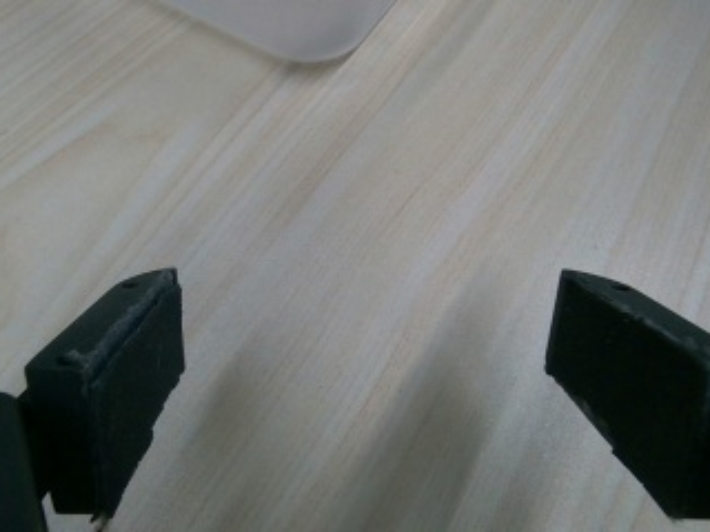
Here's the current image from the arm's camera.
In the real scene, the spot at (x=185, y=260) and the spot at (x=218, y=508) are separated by 6.4 cm, point to point.
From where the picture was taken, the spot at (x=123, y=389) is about 6.7 cm away.
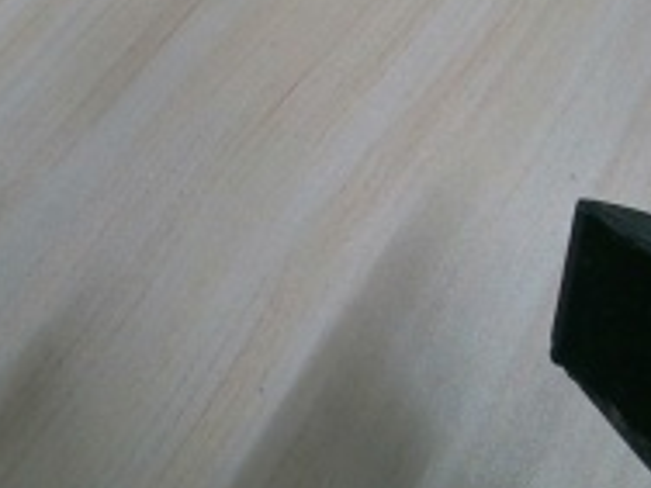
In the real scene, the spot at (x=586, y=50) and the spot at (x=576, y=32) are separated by 0.4 cm, point to point.
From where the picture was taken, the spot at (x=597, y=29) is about 16.6 cm away.
